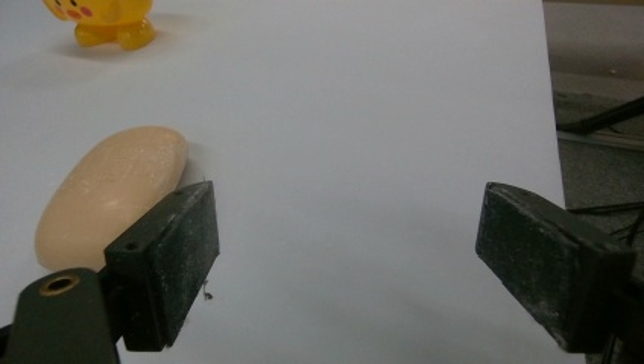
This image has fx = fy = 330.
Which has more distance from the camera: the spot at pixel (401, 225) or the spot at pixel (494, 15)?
For the spot at pixel (494, 15) versus the spot at pixel (401, 225), the deeper object is the spot at pixel (494, 15).
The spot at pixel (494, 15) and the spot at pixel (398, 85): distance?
The spot at pixel (494, 15) and the spot at pixel (398, 85) sit about 15.0 cm from each other.
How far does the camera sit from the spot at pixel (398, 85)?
The spot at pixel (398, 85) has a depth from the camera of 23.4 cm.
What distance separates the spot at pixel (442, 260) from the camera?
Seen from the camera, the spot at pixel (442, 260) lies at a depth of 13.7 cm.
